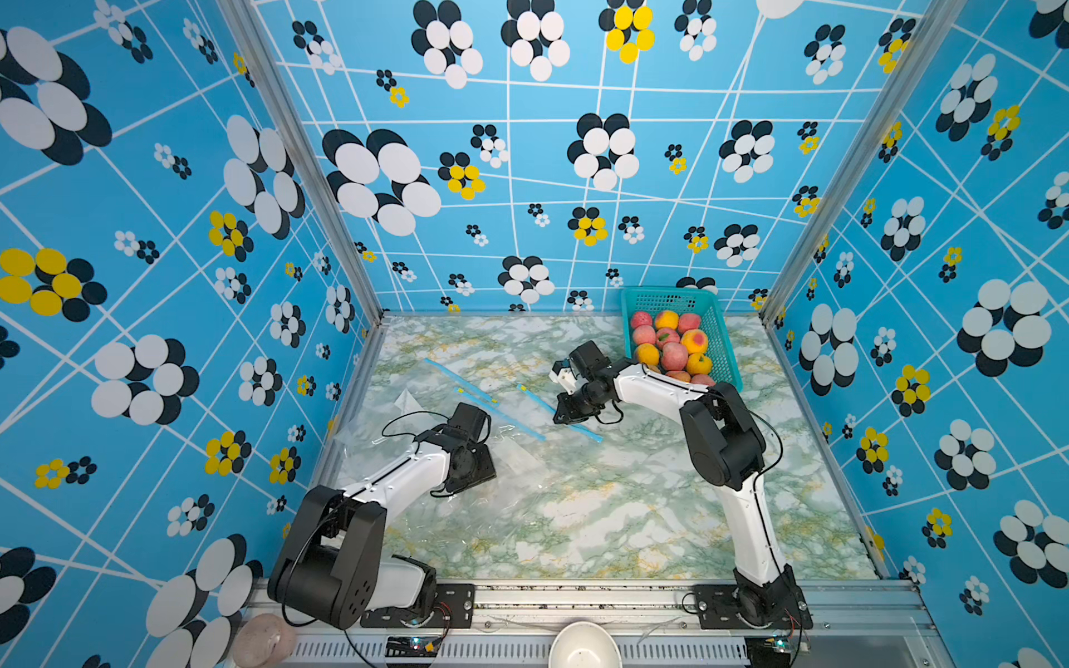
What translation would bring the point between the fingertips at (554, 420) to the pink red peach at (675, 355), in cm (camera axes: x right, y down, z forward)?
30.9, -15.6, 6.2
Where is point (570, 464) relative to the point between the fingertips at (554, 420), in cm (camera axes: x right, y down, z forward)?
3.5, 9.0, -5.7
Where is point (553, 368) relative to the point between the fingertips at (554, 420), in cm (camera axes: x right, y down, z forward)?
-0.4, -12.6, -2.4
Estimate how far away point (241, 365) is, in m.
0.736
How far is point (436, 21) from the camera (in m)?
0.734
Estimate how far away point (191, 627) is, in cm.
64.1
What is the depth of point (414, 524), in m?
0.844
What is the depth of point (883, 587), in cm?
78.2
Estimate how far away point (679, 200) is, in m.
0.994
